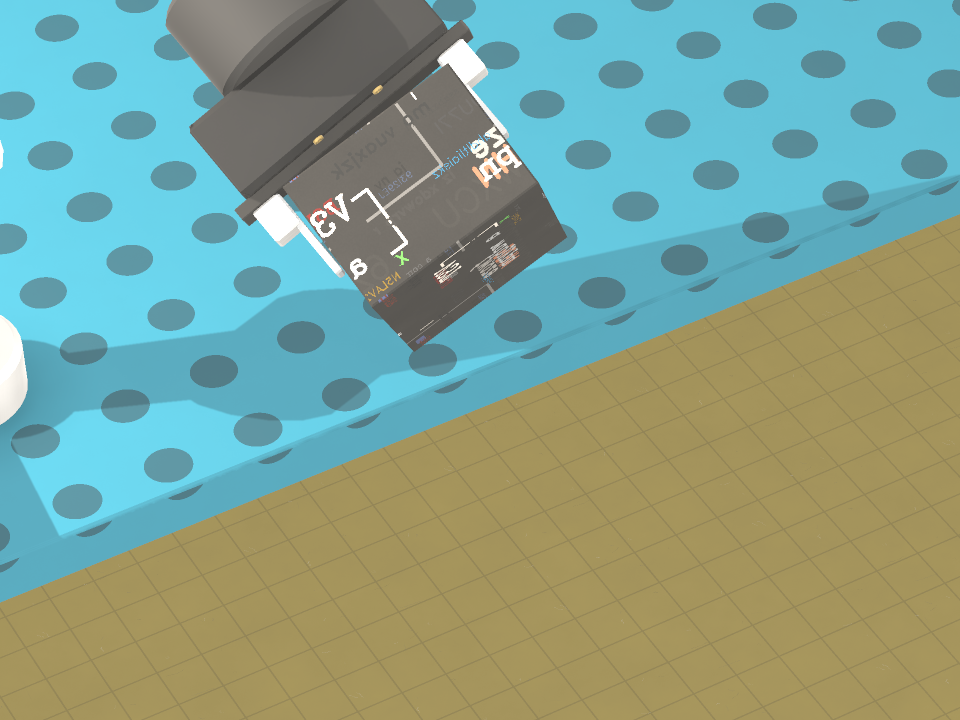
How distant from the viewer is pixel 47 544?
2106mm

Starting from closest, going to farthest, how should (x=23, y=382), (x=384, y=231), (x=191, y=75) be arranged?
(x=384, y=231), (x=23, y=382), (x=191, y=75)

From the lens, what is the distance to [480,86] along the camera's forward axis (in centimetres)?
236.9

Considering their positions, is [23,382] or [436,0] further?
[436,0]

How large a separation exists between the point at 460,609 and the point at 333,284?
89.6 cm

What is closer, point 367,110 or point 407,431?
point 367,110

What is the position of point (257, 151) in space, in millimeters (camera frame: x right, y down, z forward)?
(-97, -91, 1784)

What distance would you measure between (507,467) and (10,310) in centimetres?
102.8

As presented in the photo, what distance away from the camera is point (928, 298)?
3.352m

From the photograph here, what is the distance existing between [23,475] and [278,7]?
45.7cm

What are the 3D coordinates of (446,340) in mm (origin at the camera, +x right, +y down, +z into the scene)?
(-18, -11, 2209)

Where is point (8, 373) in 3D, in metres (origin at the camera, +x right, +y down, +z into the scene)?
(-0.249, 0.007, 2.153)

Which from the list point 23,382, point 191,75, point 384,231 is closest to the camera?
point 384,231

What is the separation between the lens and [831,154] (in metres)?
2.314

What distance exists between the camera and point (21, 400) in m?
2.175

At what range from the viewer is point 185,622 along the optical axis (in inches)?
122.31

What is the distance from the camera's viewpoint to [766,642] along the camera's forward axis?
10.083 feet

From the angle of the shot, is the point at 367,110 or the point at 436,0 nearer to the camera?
the point at 367,110

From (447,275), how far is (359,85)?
9.7cm

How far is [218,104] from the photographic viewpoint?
5.872ft

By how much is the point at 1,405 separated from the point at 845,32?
1.865 feet

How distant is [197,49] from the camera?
178.9 cm

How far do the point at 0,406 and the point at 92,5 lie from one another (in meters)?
0.366
